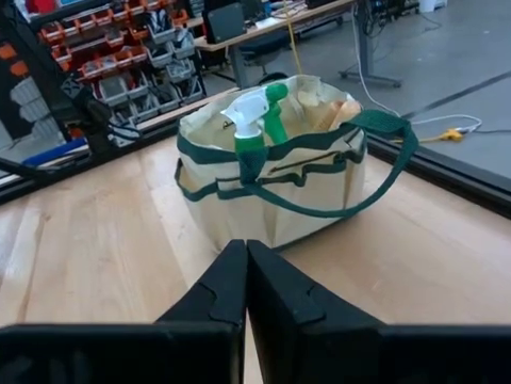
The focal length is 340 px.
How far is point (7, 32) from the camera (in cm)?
57.7
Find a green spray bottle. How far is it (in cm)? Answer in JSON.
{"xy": [253, 110], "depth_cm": 32.7}
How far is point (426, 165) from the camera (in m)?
0.395
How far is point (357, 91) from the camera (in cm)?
296.0
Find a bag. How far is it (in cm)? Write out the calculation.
Pixel: (267, 193)
Endpoints: (187, 202), (382, 113)
Size in the image = √((382 − 187)² + (202 − 113)²) = 214 px
Real size ≈ 18.1 cm
Distance from the camera = focal length × real size / size in the image = 340 × 18.1 / 214 = 28.8 cm
